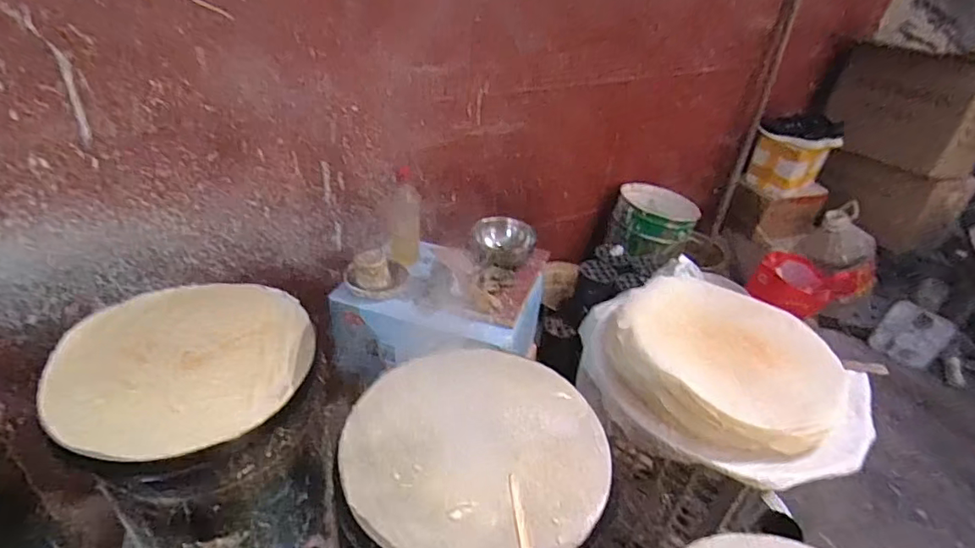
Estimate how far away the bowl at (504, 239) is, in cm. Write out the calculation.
Endpoints: (472, 239), (536, 239)
Real span ≈ 14.4 cm
Apparent span = 536 − 472 = 64 px
Focal length ≈ 530 px
Distance = focal length × real span ÷ apparent span = 530 × 14.4 ÷ 64 = 119.2 cm
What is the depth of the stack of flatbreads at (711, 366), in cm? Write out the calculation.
Endpoints: (608, 319), (842, 417)
Real span ≈ 45.3 cm
Apparent span = √((842 − 608)² + (417 − 319)²) = 254 px
Distance = focal length × real span ÷ apparent span = 530 × 45.3 ÷ 254 = 94.5 cm
